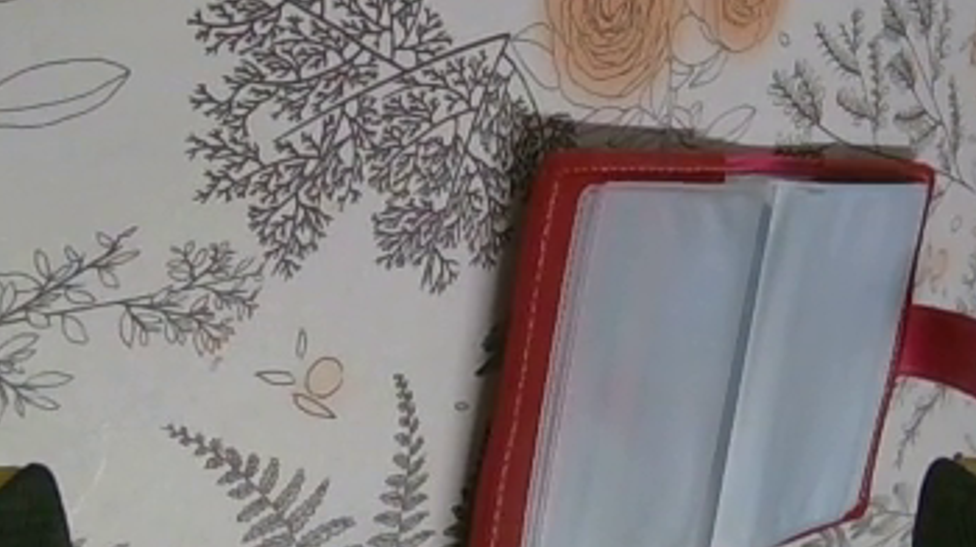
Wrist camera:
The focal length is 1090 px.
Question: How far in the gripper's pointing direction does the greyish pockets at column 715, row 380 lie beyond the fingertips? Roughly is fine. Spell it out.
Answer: five inches

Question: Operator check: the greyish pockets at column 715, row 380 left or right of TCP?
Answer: right

